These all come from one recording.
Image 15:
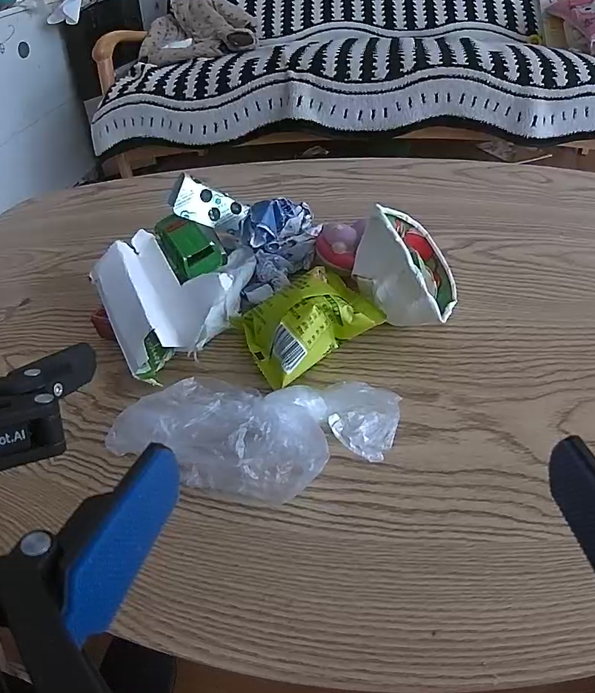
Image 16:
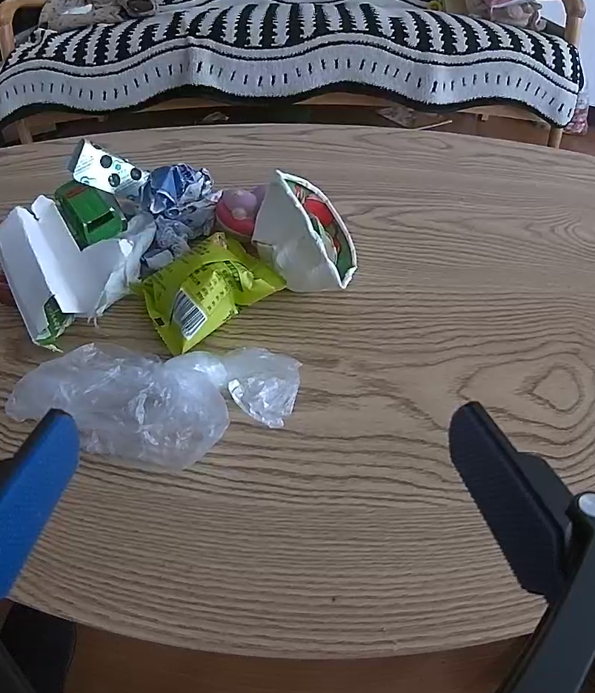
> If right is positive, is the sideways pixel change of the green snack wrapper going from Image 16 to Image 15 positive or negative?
positive
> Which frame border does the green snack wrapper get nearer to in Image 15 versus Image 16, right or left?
right
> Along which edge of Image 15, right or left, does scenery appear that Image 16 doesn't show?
left
